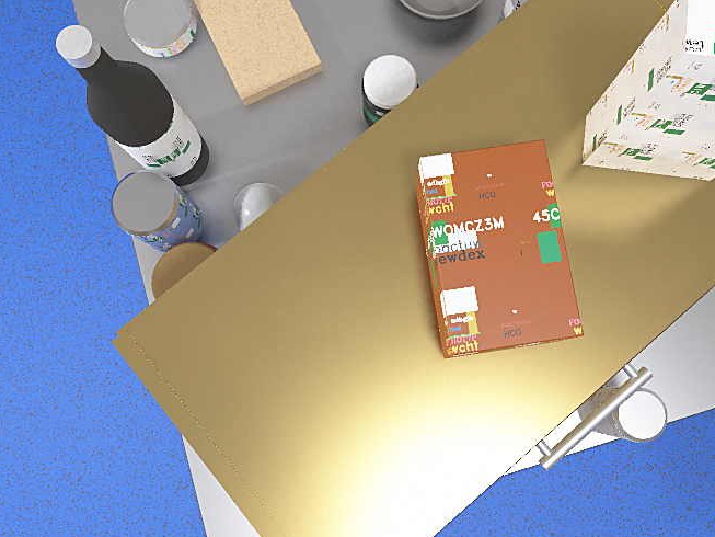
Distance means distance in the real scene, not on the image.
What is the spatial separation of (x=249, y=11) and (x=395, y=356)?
1.892 feet

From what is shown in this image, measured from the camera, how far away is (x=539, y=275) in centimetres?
41.8

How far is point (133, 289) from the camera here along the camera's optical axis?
156.3cm

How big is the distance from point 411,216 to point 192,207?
1.285 feet

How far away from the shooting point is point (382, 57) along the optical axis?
0.78 metres

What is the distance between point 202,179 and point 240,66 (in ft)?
0.48

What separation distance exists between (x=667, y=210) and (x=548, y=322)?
0.490 ft

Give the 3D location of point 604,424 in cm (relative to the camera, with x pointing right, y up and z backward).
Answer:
(25.4, -16.0, -71.5)

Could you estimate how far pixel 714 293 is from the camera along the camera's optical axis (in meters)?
0.82

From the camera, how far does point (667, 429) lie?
1474mm

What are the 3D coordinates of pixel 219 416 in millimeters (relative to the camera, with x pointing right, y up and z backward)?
(-93, -100, -478)

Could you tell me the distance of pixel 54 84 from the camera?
64.84 inches

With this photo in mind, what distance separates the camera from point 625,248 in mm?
486

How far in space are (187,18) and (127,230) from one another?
296mm

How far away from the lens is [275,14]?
87.6 cm

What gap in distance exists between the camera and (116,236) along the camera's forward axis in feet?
5.20

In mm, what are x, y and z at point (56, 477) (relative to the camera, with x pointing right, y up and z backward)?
(-638, -442, -1505)
